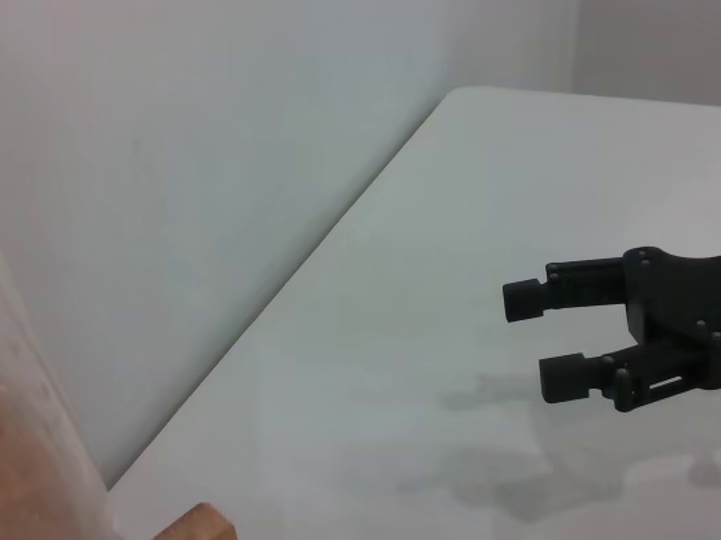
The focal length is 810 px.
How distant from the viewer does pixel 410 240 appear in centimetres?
59.9

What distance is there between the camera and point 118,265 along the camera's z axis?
0.427 metres

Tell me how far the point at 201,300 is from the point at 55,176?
0.145 m

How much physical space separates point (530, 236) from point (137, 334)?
0.289m

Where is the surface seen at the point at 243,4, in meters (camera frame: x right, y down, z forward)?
(-0.069, -0.155, 0.482)

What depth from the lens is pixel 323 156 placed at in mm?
602

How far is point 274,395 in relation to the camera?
1.570ft

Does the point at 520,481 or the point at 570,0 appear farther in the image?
the point at 570,0

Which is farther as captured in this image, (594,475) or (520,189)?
(520,189)

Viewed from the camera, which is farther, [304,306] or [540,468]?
[304,306]

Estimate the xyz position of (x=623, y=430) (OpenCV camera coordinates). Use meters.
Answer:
(0.140, 0.086, 0.441)

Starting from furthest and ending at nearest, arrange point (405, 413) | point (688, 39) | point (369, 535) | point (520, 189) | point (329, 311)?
point (688, 39) → point (520, 189) → point (329, 311) → point (405, 413) → point (369, 535)

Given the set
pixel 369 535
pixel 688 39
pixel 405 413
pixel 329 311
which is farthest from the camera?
pixel 688 39

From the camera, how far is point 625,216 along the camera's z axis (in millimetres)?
604

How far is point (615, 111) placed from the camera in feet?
2.416

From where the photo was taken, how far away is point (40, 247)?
37.8 centimetres

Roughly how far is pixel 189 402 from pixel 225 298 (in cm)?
7.7

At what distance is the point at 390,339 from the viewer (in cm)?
51.2

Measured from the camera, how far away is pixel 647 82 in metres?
1.133

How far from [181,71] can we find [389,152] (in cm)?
29.0

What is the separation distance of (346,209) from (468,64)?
0.259m

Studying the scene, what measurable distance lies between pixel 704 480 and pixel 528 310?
136 millimetres

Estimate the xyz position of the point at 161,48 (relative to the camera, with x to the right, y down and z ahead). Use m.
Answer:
(-0.103, -0.115, 0.426)
